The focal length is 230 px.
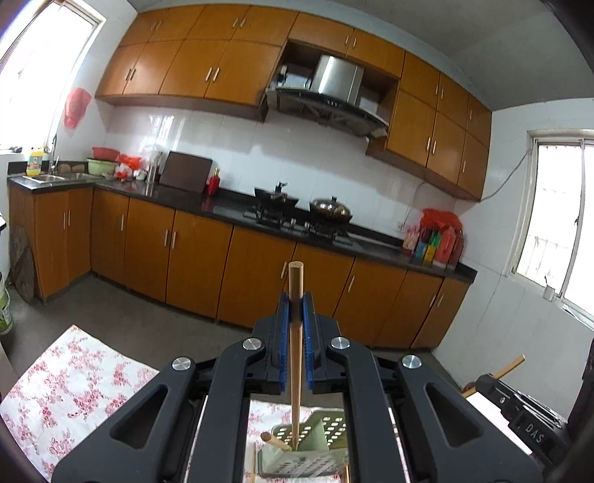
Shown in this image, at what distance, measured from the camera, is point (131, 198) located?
45.75 inches

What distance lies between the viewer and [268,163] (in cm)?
173.3

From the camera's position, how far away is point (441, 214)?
1.796 meters

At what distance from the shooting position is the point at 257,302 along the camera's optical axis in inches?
54.86

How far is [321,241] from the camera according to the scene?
1347 mm

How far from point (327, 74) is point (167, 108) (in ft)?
4.551

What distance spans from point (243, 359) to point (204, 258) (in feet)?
4.382

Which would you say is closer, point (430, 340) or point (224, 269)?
point (224, 269)

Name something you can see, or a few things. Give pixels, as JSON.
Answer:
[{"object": "floral tablecloth", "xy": [74, 389]}, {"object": "wooden utensil handle", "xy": [295, 334]}, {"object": "pale green perforated utensil holder", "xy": [315, 443]}]

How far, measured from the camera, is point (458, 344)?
4.692ft

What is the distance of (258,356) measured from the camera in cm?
7.5

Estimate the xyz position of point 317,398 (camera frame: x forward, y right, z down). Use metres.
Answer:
(1.043, 0.118, 0.859)

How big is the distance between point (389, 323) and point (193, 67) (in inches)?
92.65

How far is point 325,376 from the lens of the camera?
0.068m

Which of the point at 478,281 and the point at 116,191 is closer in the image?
the point at 116,191

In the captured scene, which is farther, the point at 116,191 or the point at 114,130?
the point at 114,130

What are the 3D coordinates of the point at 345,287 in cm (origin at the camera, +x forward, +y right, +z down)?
(140.8, 30.9, 28.9)

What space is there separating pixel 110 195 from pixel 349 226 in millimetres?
1852
